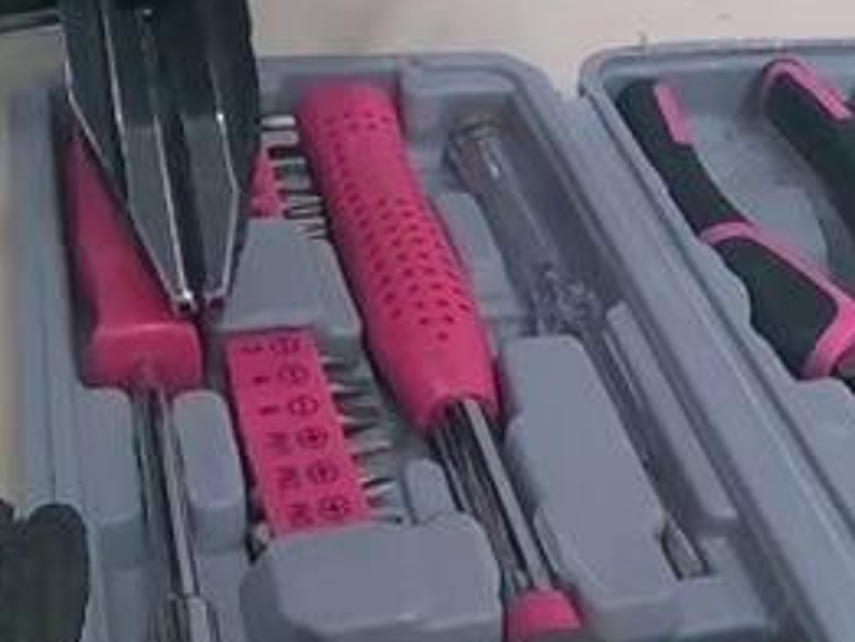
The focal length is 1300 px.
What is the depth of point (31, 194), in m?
0.243
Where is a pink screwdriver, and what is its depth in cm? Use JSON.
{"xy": [424, 322], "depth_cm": 23.3}
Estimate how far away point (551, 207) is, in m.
0.270
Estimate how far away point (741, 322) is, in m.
0.245
